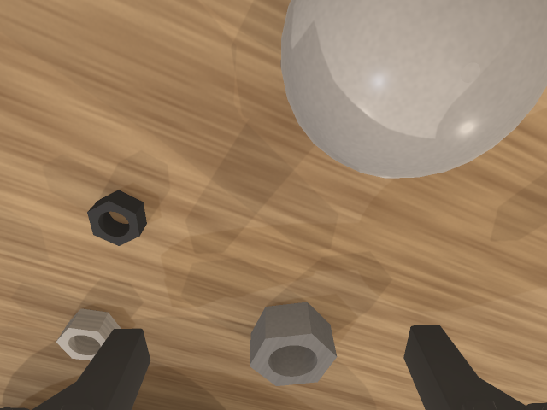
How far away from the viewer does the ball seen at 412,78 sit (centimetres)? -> 4.0 centimeters
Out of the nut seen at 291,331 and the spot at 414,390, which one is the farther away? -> the spot at 414,390
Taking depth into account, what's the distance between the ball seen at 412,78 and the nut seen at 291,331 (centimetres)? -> 8.7 centimeters
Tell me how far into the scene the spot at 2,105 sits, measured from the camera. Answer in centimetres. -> 8.1 centimeters
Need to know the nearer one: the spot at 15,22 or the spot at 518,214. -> the spot at 15,22
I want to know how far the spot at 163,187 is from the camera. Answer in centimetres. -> 9.3 centimeters
